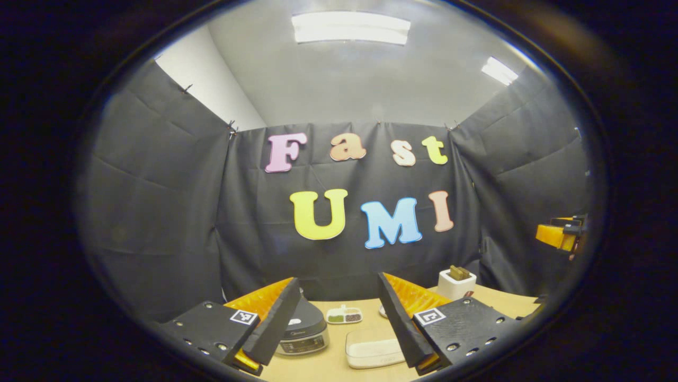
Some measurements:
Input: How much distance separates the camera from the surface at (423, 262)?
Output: 866 mm
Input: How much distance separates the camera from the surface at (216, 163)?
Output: 1014 mm
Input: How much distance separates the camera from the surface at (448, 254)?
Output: 837 mm
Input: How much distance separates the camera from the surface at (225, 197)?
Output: 980 mm
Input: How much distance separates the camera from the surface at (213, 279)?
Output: 701 mm
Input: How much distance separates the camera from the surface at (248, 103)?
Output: 2387 mm
